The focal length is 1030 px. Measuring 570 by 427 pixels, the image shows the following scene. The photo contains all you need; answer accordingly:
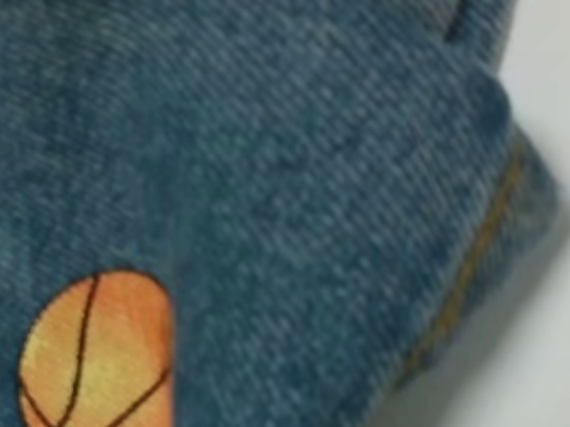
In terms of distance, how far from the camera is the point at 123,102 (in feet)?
0.37

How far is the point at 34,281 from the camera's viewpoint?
11.6 cm

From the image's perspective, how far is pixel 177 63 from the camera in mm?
109

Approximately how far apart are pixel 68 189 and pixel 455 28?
45 millimetres

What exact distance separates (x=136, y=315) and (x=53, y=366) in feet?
0.04

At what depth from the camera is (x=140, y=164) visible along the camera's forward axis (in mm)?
112

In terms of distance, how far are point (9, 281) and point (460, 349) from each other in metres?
0.05

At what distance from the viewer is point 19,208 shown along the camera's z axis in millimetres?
115

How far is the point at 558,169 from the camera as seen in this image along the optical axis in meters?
0.11

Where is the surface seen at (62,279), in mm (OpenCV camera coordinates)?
(-25, 7, 116)

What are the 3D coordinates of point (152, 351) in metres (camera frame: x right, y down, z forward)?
(-0.015, 0.015, 0.114)

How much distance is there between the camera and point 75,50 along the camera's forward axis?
114 mm

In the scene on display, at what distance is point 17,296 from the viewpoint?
0.12m

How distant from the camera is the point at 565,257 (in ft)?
0.36

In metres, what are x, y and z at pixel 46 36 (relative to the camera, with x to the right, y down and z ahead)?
(-0.026, -0.019, 0.114)
